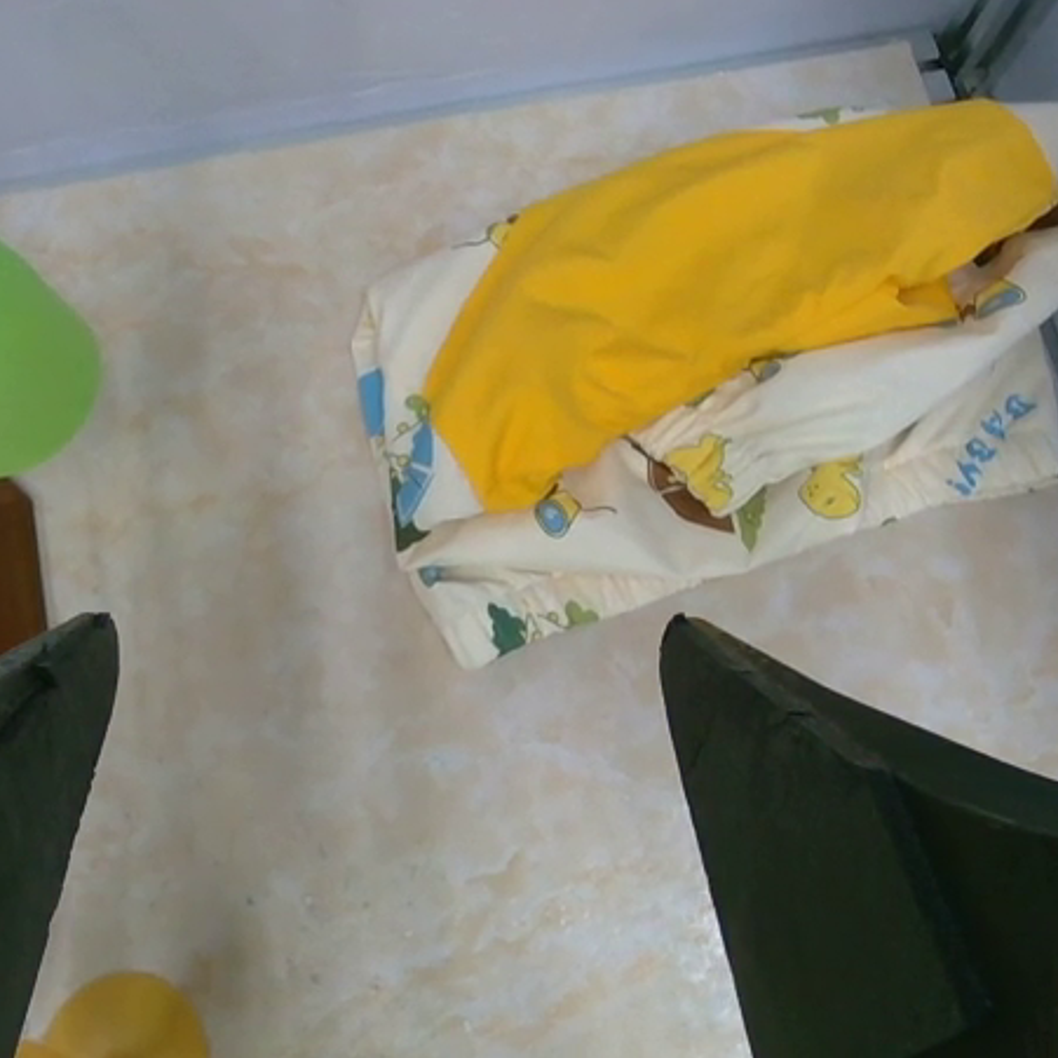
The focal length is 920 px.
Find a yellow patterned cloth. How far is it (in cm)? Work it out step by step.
Pixel: (634, 289)
Edges: (428, 400), (1031, 136)
Apparent span = sqrt((1031 - 428)**2 + (400 - 136)**2) = 658 px
Physical span ~ 27.8 cm
Distance from the camera = focal length * physical span / apparent span = 920 * 27.8 / 658 = 38.9 cm
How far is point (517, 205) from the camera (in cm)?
49.6
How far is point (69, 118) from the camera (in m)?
0.522
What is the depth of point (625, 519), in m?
0.402
